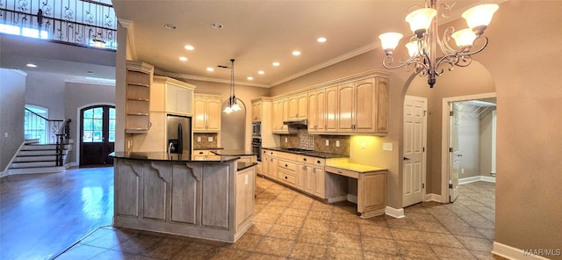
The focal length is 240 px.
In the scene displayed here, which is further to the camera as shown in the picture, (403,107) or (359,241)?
(403,107)

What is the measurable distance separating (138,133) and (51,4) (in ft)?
19.8

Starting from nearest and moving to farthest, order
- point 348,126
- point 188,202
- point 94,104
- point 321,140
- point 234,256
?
1. point 234,256
2. point 188,202
3. point 348,126
4. point 321,140
5. point 94,104

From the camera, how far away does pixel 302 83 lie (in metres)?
6.21

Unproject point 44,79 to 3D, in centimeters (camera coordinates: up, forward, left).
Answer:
(183, 879, 857)

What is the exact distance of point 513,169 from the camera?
8.41 ft

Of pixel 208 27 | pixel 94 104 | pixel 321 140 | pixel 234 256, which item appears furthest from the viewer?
pixel 94 104

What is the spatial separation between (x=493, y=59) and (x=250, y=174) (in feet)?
10.5

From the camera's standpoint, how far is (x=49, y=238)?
2.92 m

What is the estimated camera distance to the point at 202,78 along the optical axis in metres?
6.85

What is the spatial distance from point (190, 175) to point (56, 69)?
5.49m

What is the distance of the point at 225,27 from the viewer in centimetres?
360

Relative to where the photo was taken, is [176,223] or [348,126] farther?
[348,126]

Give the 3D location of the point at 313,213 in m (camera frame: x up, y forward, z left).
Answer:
(-1.36, 3.94, -0.52)

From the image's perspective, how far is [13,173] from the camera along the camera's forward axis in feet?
22.7

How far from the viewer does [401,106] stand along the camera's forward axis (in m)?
3.77

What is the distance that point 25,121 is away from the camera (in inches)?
323

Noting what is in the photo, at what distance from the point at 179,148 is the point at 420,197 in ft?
16.8

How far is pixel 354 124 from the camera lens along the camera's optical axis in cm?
415

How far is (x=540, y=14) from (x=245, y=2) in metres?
3.03

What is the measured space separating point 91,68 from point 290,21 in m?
5.23

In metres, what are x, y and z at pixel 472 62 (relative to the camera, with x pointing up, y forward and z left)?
(1.19, 4.29, -3.39)

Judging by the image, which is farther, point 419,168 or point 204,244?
point 419,168
